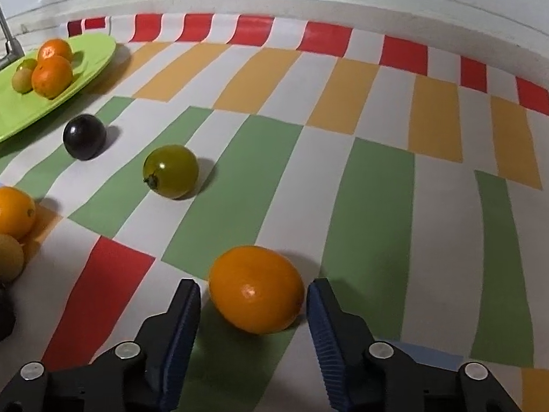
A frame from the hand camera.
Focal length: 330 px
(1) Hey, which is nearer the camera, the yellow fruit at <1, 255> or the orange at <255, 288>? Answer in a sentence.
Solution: The orange is in front.
